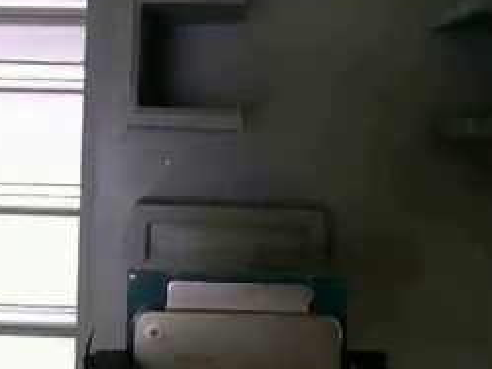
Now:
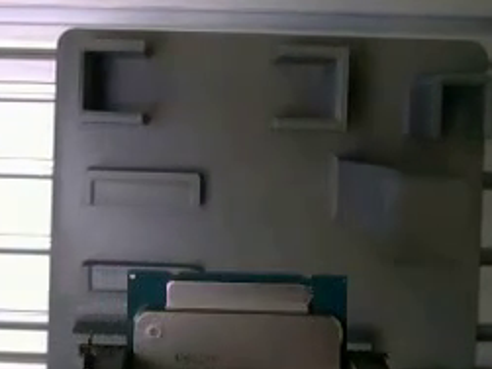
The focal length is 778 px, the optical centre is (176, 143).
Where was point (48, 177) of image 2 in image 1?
[73, 215]
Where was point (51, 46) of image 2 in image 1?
[79, 3]
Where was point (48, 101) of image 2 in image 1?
[72, 91]
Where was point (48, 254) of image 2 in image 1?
[72, 339]
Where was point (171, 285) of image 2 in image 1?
moved
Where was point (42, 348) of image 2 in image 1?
out of view
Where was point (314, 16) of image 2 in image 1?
out of view
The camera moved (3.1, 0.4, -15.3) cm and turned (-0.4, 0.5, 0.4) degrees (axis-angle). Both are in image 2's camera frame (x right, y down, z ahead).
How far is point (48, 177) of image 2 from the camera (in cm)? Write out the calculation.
Same point in image 1: (73, 215)
Lens distortion: small
Without the rotation = (73, 215) rotated by (0.4, -0.5, -0.4) degrees = (67, 210)
Parallax in y = 210 − 177 = 33 px
Pixels from centre = 210 − 143 = 67 px
Depth = (focal length × move down − pixels from centre × move ahead) ÷ parallax = (778 × 0.4 − 67 × (-15.3)) ÷ 33 = (311.2 − (-1025.1)) ÷ 33 = 1336.3 ÷ 33 = 40.5 cm
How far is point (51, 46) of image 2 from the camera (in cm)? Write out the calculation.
Same point in image 1: (79, 3)
Lens distortion: small
Without the rotation = (79, 3) rotated by (0.4, -0.5, -0.4) degrees = (71, -2)
Parallax in y = -2 − 46 = -48 px
Pixels from centre = -2 − 143 = -145 px
Depth = (focal length × move down − pixels from centre × move ahead) ÷ parallax = (778 × 0.4 − (-145) × (-15.3)) ÷ (-48) = (311.2 − 2218.5) ÷ (-48) = -1907.3 ÷ (-48) = 39.7 cm
